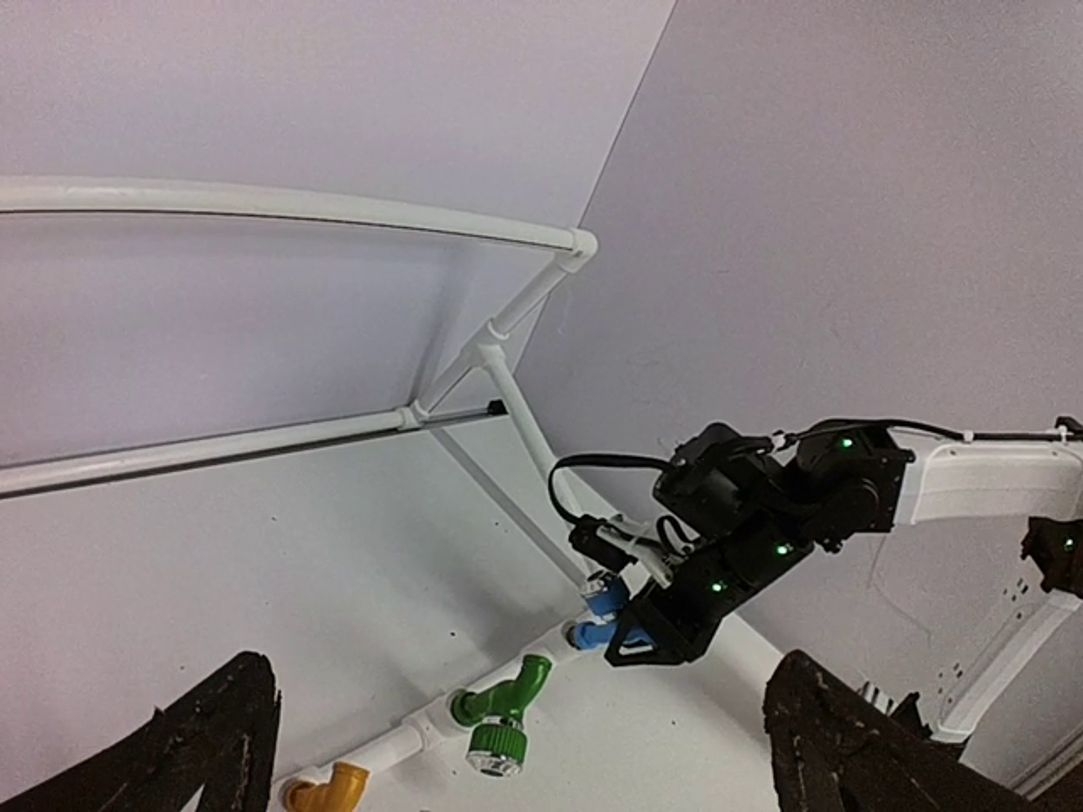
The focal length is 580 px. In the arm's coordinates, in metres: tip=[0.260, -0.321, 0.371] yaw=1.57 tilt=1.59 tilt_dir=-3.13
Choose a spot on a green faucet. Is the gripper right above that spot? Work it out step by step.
Green faucet: pixel (494, 711)
Spot straight below the gripper: below the image
Error right in the image ≈ 0.078 m
Error up in the image ≈ 0.167 m
Image right, in the arm's axes = (cos(yaw), sin(yaw)) = (cos(1.57), sin(1.57)) = (0.001, 1.000)
Image up, in the arm's axes = (-sin(yaw), cos(yaw)) = (-1.000, 0.001)
Move = error right · image right + error up · image up = 0.078 · (0.001, 1.000) + 0.167 · (-1.000, 0.001) = (-0.167, 0.078) m
Goal = tip + move = (0.260, -0.321) + (-0.167, 0.078) = (0.093, -0.243) m
Length of the move = √((-0.167)² + 0.078²) = 0.184 m
Lined up (within 0.02 m)? 0.184 ≥ 0.02, so no
